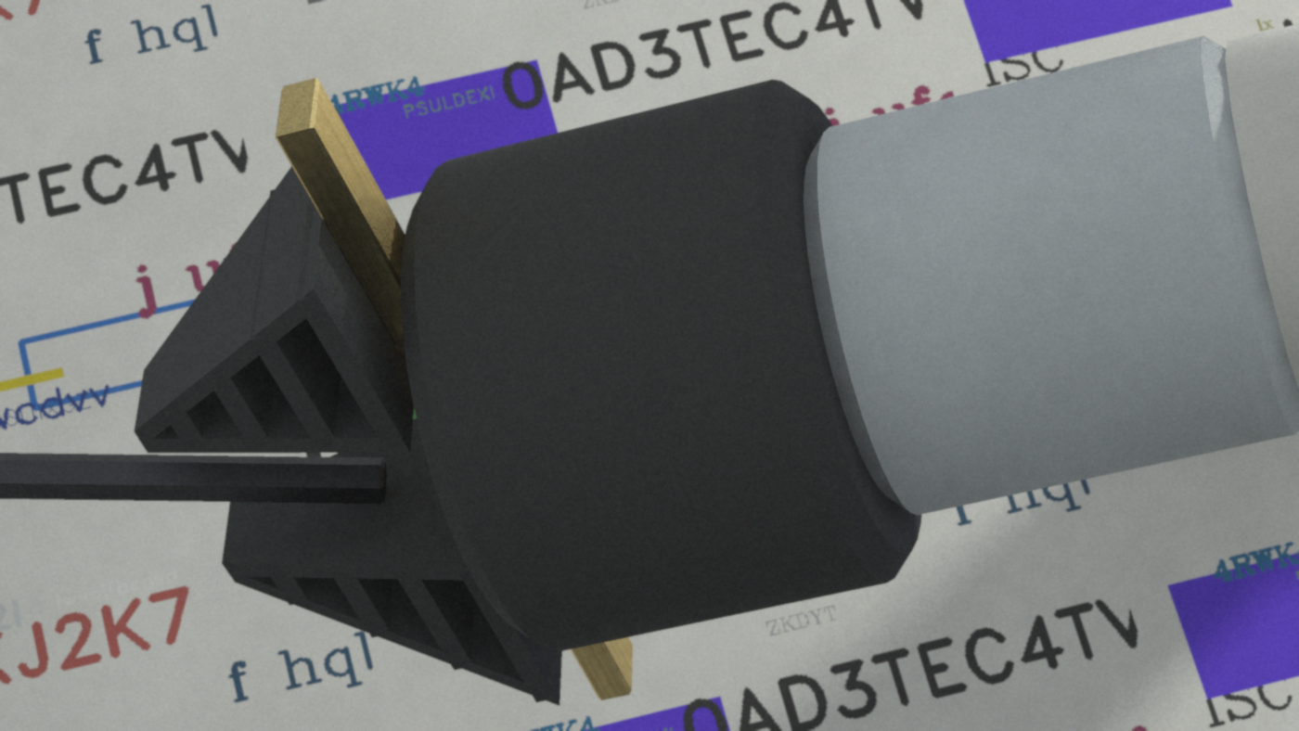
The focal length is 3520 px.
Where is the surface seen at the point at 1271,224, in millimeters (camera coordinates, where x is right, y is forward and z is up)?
(85, 483, 19)

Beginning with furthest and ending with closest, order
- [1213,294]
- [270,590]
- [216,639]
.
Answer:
[216,639] → [270,590] → [1213,294]

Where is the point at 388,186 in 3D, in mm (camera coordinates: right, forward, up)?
(-75, 1003, 51)

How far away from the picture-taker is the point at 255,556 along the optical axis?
557mm

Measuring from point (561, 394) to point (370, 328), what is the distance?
0.04 meters

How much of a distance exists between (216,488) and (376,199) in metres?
0.07

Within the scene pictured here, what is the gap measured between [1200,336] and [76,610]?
52.1 cm

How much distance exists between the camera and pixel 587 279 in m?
0.50

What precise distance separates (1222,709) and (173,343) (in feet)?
1.54

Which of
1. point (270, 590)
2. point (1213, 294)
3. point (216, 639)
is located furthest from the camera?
point (216, 639)

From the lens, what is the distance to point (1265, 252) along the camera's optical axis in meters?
0.48

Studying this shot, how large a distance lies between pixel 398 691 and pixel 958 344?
469 mm

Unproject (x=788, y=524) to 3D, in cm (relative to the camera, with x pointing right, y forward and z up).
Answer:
(2.0, 50.1, -2.3)

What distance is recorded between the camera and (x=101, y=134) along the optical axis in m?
1.01

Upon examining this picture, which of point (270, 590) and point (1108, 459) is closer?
point (1108, 459)

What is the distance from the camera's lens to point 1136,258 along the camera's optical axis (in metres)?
0.49

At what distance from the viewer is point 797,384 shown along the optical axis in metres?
0.49

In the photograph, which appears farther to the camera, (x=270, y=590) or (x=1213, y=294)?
(x=270, y=590)

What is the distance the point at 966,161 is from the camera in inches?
19.60

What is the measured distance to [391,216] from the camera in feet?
1.69

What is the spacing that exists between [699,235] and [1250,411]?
0.08 m

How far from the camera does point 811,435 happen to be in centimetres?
49.3

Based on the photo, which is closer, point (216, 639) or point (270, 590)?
point (270, 590)
